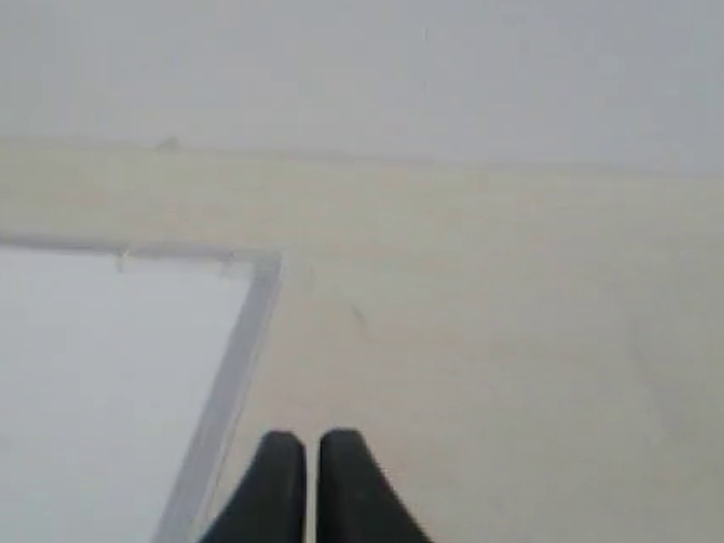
Need depth of the spot at pixel 380,508 from the camera. Use cm. Round it.
9 cm

Need depth of the spot at pixel 430,96 from the camera. Use cm. Round it.
66 cm

Need depth of the spot at pixel 252,269 from the camera. Use cm. Round it.
55 cm

Need depth of the spot at pixel 632,222 from the camera. Use cm. Round it.
62 cm

Need depth of the spot at pixel 430,438 from the camera. Use cm. Round it.
41 cm

Need depth of the spot at pixel 126,528 from the camera. Use cm. Round it.
36 cm

What is the depth value of the spot at pixel 365,2 in cm? Round it.
63 cm

For the log: distance between the spot at pixel 365,2 and the spot at pixel 380,508 in cm? Round it.
58 cm

